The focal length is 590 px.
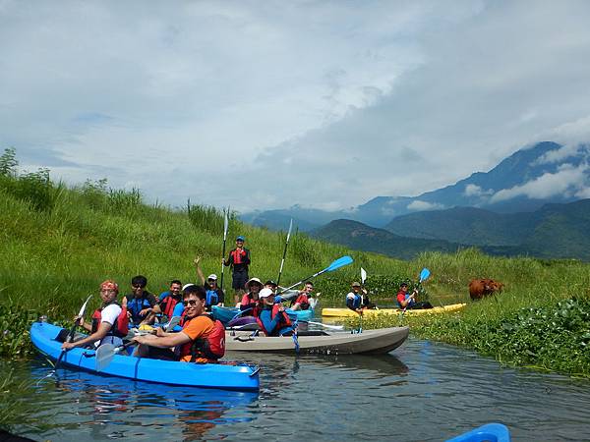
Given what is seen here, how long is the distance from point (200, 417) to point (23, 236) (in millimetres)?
16790

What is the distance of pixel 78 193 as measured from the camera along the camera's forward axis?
3131cm

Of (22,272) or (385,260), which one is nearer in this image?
(22,272)

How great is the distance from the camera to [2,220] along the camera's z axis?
885 inches

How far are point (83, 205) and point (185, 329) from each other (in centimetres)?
2206

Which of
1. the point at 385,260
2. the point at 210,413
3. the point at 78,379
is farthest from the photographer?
the point at 385,260

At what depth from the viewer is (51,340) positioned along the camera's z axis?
1109cm

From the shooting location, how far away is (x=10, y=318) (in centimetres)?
1173

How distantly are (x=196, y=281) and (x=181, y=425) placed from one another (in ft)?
47.9

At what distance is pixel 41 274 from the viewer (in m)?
14.2

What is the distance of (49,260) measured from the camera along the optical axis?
19750 mm

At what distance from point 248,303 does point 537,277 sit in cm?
2222

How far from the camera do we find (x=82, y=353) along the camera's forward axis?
1069 centimetres

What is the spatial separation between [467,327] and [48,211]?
18666mm

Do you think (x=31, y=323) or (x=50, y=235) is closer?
(x=31, y=323)

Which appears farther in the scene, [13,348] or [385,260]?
[385,260]

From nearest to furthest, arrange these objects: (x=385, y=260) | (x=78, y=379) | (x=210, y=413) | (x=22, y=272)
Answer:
(x=210, y=413) < (x=78, y=379) < (x=22, y=272) < (x=385, y=260)

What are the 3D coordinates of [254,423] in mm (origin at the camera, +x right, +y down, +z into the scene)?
(-541, 2694, 7785)

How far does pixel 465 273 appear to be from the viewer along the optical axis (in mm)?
33344

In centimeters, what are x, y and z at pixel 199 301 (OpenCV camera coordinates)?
(-147, 123, 898)

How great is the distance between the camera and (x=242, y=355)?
42.1 feet

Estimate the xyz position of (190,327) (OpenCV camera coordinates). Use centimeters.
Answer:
(-163, 166, 912)

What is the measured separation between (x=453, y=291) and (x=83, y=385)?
25.7 meters
